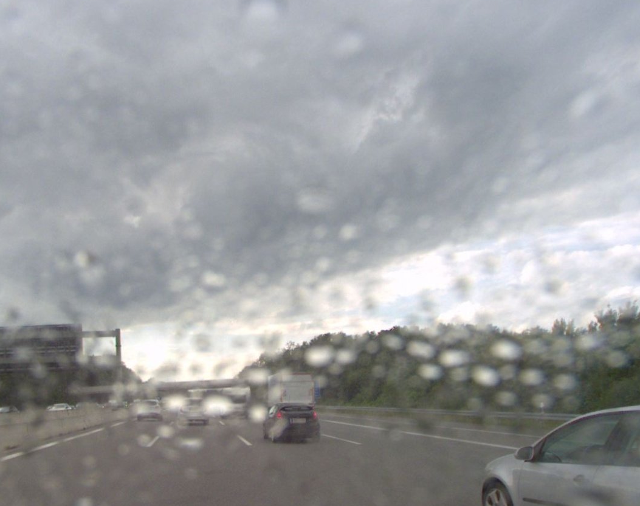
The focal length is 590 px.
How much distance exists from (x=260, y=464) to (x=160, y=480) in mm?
3673

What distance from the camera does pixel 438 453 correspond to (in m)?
16.7

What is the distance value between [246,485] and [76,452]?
27.5 feet

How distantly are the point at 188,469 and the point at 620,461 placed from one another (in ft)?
30.7

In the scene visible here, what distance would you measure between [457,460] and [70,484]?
9484 millimetres

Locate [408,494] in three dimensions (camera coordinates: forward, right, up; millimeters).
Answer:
(9157, 1383, -3676)

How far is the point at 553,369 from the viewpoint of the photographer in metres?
48.9

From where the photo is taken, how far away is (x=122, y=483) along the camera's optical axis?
979 cm

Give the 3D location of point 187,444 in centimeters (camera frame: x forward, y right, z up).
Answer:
(1917, -449, -633)

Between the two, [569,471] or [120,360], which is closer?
[569,471]

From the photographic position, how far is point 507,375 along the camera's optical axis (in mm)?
53950

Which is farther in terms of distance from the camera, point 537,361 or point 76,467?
point 537,361

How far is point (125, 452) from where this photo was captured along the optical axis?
15865 mm

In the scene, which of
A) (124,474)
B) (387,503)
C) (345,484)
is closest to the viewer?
(387,503)

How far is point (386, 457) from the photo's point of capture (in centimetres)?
1558

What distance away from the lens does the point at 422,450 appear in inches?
692

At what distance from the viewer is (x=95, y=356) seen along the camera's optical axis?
64.5 m

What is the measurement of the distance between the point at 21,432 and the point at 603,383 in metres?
39.2

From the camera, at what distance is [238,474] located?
11.3 meters

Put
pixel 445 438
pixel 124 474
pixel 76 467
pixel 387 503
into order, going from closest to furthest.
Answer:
pixel 387 503
pixel 124 474
pixel 76 467
pixel 445 438

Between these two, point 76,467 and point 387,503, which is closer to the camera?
point 387,503

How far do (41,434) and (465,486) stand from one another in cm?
1782

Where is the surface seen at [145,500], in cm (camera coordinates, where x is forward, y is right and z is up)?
(810, -259, -361)
